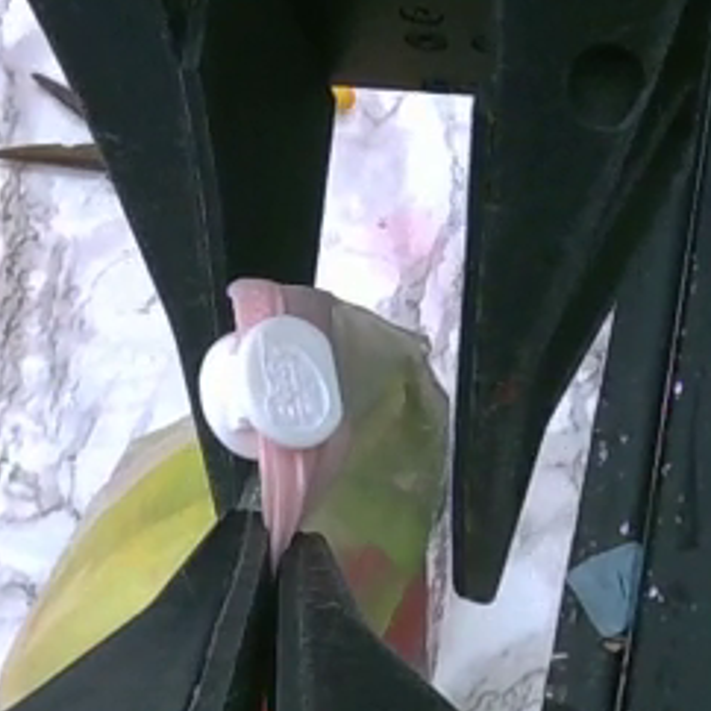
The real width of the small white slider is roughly 1.7 cm.
